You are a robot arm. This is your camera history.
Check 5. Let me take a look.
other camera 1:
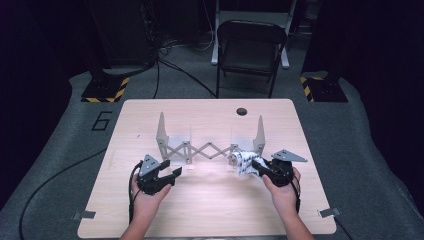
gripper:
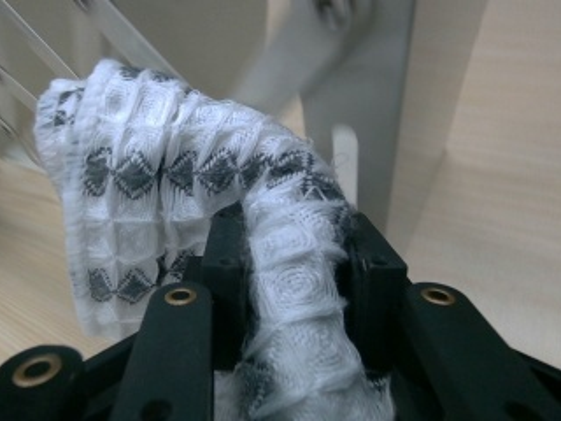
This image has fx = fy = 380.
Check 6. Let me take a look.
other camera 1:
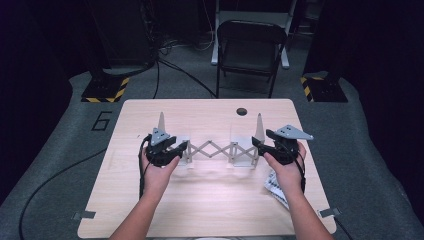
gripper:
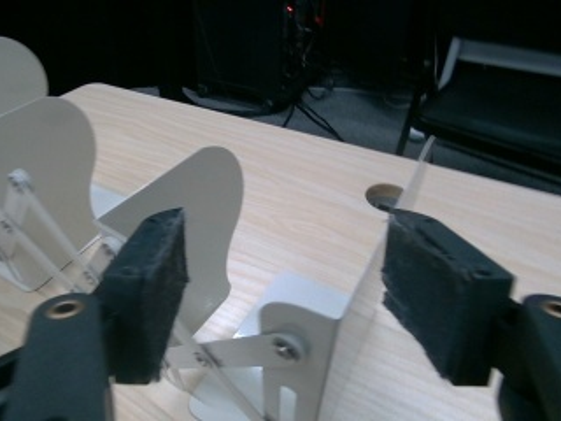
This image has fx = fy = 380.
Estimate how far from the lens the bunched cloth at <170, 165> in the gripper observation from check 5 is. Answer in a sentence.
From the look of it, the bunched cloth at <170, 165> in the gripper observation from check 5 is 96 millimeters from the camera.

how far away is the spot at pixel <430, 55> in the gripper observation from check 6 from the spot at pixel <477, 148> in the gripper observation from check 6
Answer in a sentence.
The distance of the spot at pixel <477, 148> in the gripper observation from check 6 from the spot at pixel <430, 55> in the gripper observation from check 6 is about 266 millimeters.

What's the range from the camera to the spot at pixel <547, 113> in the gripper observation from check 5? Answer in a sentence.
The spot at pixel <547, 113> in the gripper observation from check 5 lies at roughly 263 millimeters from the camera.

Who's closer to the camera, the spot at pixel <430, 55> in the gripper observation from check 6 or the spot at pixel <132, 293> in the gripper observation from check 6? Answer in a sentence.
Measured from the camera, the closer of the spot at pixel <430, 55> in the gripper observation from check 6 and the spot at pixel <132, 293> in the gripper observation from check 6 is the spot at pixel <132, 293> in the gripper observation from check 6.

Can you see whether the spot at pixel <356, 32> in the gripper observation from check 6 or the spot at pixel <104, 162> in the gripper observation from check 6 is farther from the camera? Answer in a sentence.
Between the spot at pixel <356, 32> in the gripper observation from check 6 and the spot at pixel <104, 162> in the gripper observation from check 6, the object deeper in the scene is the spot at pixel <356, 32> in the gripper observation from check 6.

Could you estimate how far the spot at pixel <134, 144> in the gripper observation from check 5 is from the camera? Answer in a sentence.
In camera coordinates, the spot at pixel <134, 144> in the gripper observation from check 5 has a depth of 92 millimeters.

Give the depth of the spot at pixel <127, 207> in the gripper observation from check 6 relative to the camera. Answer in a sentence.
The depth of the spot at pixel <127, 207> in the gripper observation from check 6 is 168 millimeters.

